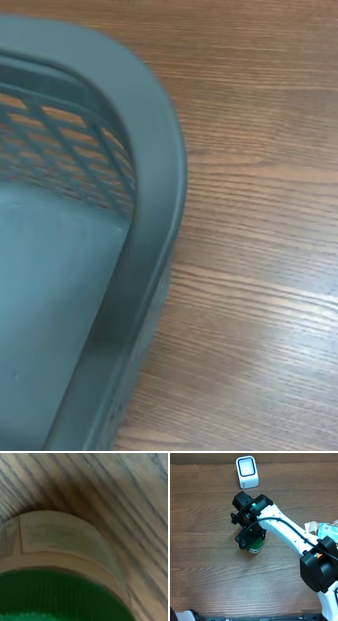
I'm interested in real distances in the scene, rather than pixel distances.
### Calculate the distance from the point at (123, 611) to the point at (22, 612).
3.2 cm.

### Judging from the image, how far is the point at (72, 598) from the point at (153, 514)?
8.6 cm.

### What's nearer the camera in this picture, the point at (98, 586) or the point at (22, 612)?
The point at (22, 612).

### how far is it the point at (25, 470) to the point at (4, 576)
6.9 cm.

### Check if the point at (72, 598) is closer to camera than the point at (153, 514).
Yes.

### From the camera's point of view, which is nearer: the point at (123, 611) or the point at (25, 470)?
The point at (123, 611).

